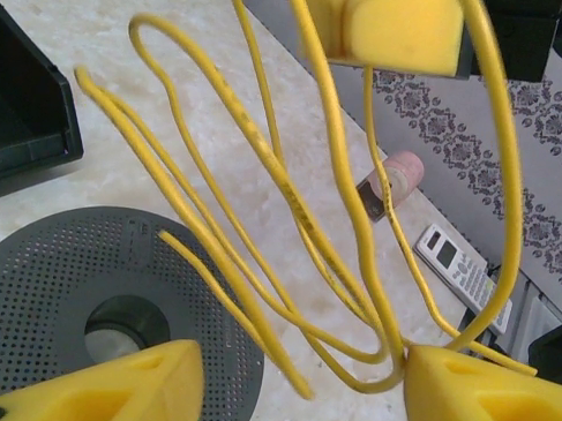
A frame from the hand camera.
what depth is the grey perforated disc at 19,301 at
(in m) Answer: From the lens, the grey perforated disc at 19,301 is about 0.279 metres away.
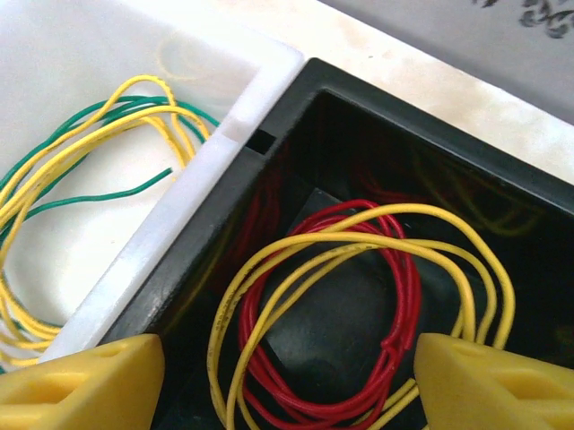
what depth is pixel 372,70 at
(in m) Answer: From the lens, pixel 372,70 is about 0.202 metres away.
